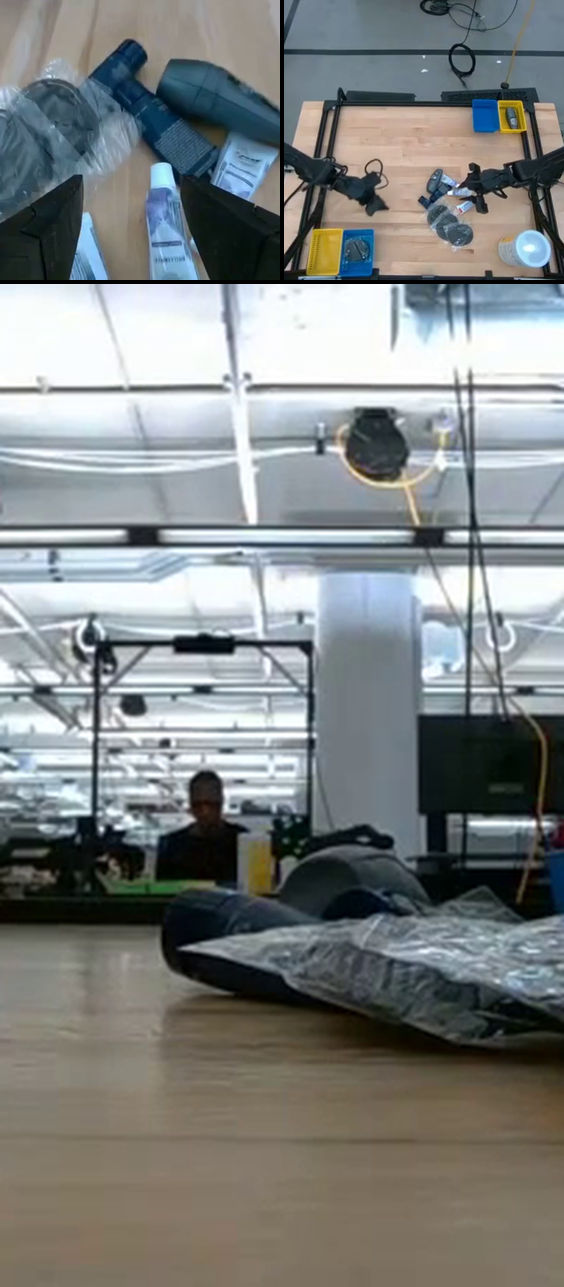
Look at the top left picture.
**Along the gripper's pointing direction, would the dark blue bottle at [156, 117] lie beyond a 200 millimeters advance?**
nope

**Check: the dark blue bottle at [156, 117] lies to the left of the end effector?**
nope

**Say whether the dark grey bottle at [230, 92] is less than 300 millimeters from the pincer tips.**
yep

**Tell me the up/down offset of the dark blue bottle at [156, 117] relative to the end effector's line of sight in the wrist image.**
up 6 millimeters

